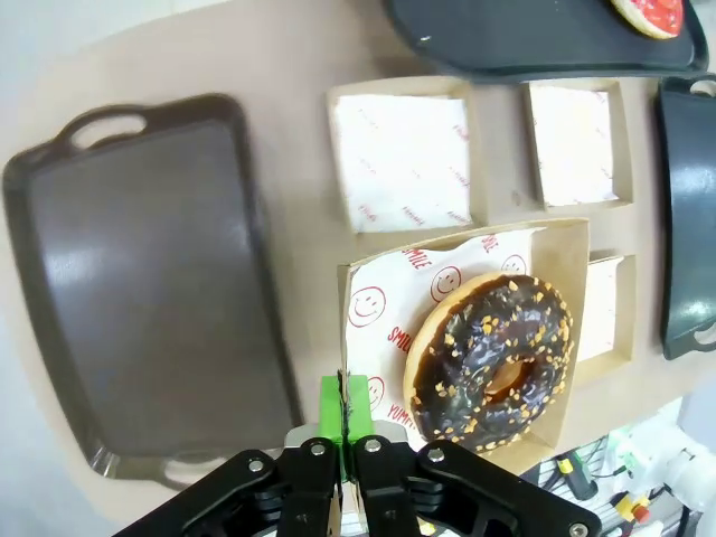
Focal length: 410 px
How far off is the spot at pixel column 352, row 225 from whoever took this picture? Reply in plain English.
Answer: Approximately 380 mm.
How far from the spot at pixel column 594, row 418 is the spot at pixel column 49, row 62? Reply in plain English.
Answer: It's about 816 mm.
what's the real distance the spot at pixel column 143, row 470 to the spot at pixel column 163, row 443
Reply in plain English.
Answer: About 50 mm apart.
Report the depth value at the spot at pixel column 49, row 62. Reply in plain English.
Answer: The spot at pixel column 49, row 62 sits about 304 mm away.
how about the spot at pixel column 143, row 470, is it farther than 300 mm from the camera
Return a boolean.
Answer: true
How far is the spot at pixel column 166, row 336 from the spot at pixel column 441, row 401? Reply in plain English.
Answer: Somewhere around 316 mm.
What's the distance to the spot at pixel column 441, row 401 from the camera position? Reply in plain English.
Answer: The camera is 162 mm from the spot at pixel column 441, row 401.
